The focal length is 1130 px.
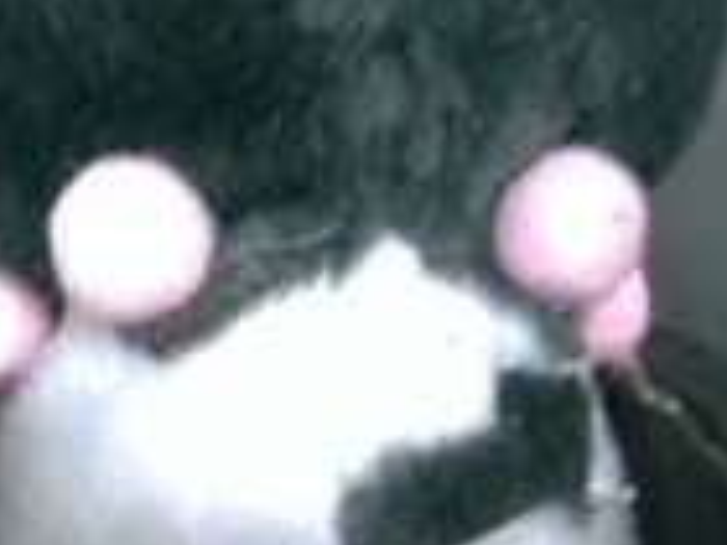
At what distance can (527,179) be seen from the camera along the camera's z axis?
77 millimetres

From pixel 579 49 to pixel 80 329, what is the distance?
3.8cm

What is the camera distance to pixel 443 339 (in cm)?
6.7

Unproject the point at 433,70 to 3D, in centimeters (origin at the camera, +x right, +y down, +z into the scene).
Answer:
(0.4, -1.3, 7.6)

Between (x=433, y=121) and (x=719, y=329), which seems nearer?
(x=433, y=121)

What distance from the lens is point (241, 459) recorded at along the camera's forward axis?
63mm

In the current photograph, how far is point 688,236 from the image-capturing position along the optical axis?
12.6 centimetres

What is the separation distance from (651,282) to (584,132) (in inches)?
1.97

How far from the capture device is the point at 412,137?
7.7 cm

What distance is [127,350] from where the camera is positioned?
0.068 meters

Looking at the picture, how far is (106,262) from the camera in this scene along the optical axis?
0.212 ft

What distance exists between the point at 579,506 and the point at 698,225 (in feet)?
0.204

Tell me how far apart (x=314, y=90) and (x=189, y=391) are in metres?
0.020

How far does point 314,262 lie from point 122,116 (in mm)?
14

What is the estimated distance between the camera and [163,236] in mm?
65

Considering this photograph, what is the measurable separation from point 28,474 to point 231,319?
0.018 metres

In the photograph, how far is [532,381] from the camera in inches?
2.67

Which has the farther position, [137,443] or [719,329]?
[719,329]

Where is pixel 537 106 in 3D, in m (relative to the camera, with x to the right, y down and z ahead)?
(0.011, -0.011, 0.079)

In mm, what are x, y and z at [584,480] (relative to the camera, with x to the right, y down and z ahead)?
(13, 13, 71)
